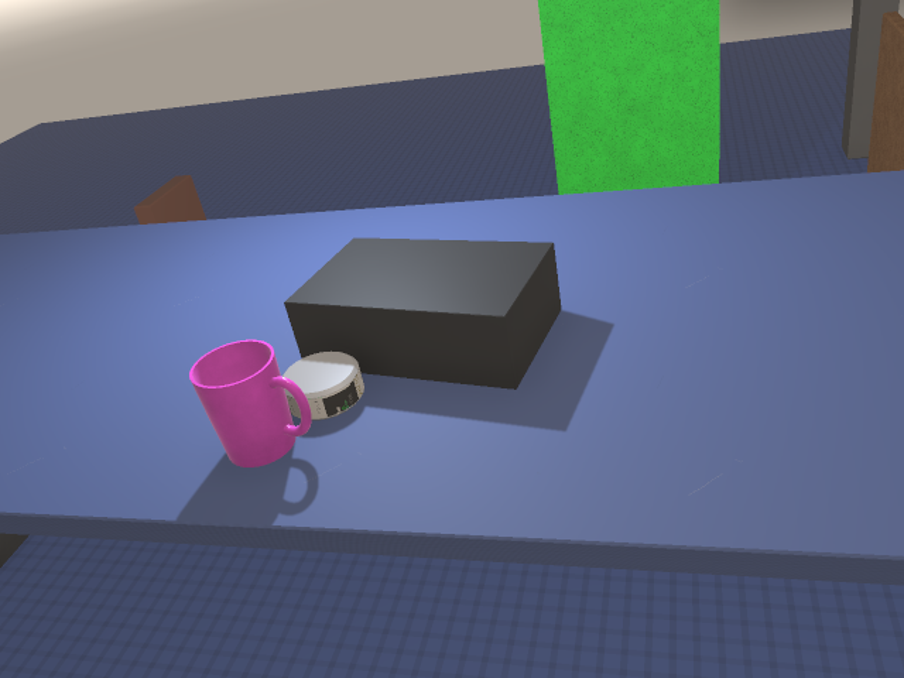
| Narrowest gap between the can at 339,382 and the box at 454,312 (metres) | 0.006 |
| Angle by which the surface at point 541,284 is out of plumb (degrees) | 0 |
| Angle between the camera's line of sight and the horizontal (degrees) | 31 |
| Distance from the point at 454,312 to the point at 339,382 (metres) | 0.139 |
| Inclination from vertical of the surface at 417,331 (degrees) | 0 |
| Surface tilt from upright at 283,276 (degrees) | 90 |
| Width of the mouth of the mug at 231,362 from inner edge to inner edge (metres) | 0.075 |
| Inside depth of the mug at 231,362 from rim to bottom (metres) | 0.094 |
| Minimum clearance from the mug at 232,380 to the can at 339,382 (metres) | 0.009 |
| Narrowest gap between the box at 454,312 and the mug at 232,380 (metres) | 0.093 |
